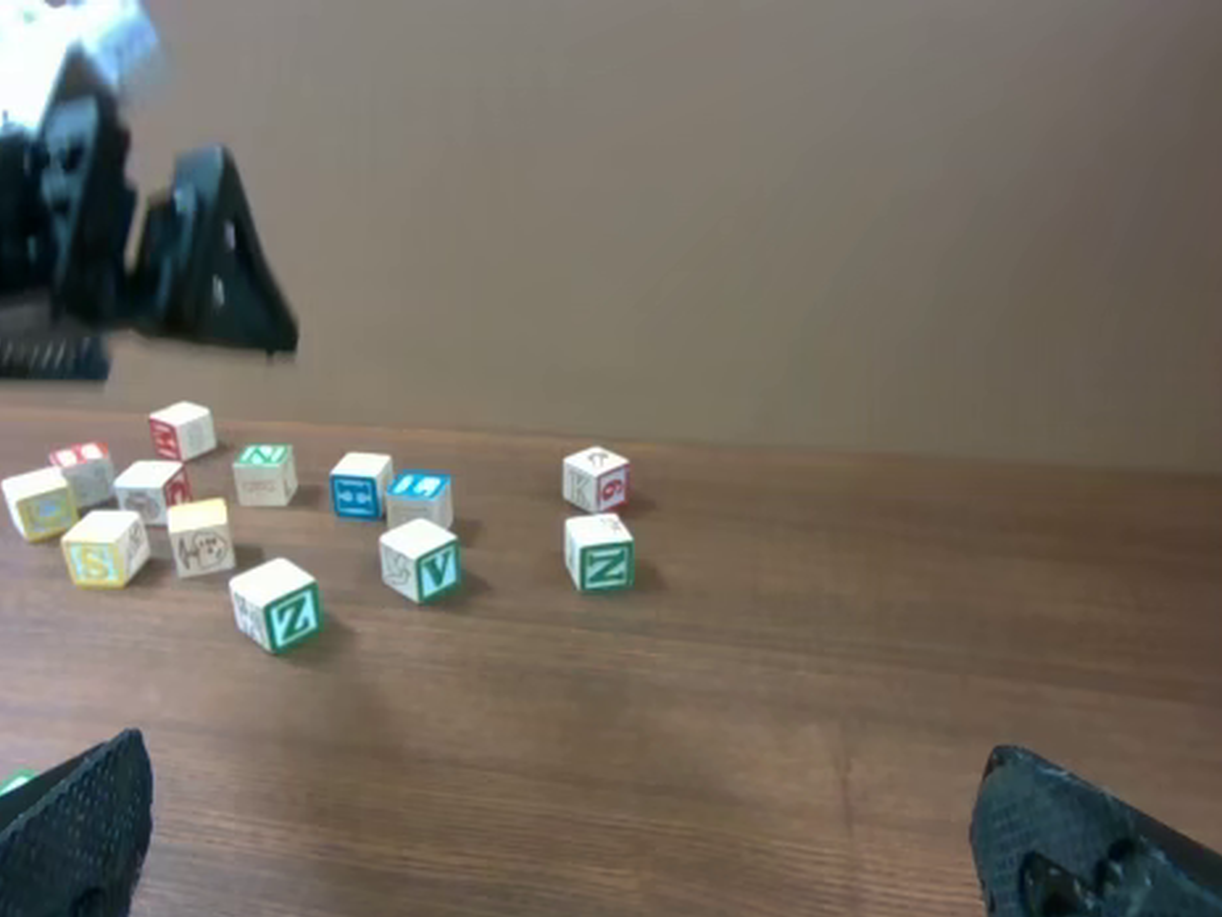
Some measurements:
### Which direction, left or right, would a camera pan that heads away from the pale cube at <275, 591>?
Right.

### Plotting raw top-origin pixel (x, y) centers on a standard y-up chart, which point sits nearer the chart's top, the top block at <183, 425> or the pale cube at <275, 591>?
The pale cube.

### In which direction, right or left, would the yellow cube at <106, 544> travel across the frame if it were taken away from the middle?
Left.

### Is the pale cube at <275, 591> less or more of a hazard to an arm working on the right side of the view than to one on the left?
Less.

